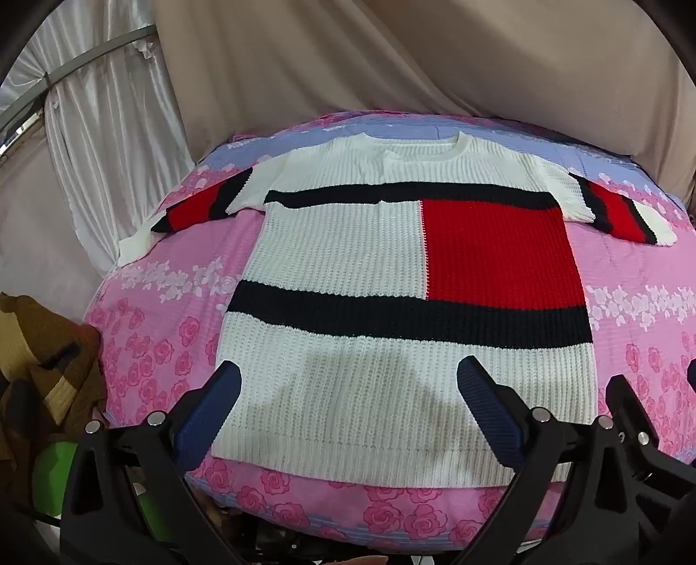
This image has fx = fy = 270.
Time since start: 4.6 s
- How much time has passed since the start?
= 4.6 seconds have passed since the start.
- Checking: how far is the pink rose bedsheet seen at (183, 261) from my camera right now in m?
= 0.376
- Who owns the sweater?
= I can't tell who owns it from the photo.
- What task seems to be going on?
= Probably folding clothes
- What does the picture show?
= A white knit sweater with black bands and red blocks lies spread out on a pink and blue floral sheet, with dark gripper jaws in front.
